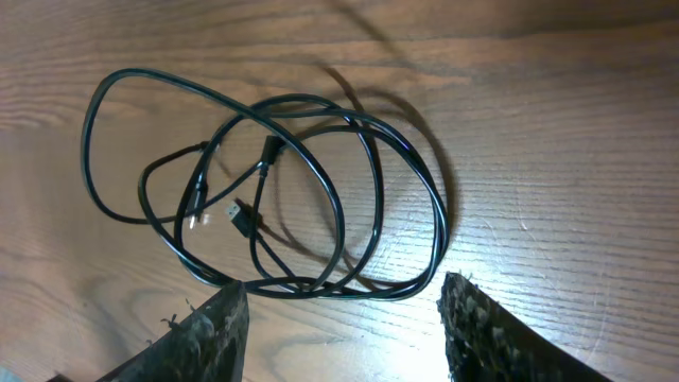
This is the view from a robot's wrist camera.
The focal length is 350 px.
The segment joining the surface at (x=257, y=335) and the surface at (x=25, y=192) has a length of forty-three centimetres.
Of the surface at (x=139, y=341) and the surface at (x=25, y=192), the one in front from the camera's view is the surface at (x=139, y=341).
In camera coordinates, the surface at (x=120, y=24) has a depth of thirty-two centimetres.
The surface at (x=257, y=335) is at a depth of thirty-one centimetres.
The camera sees the surface at (x=97, y=121) at a depth of thirty-seven centimetres.
Along the camera's viewing axis, the surface at (x=673, y=224) is sixteen centimetres out.
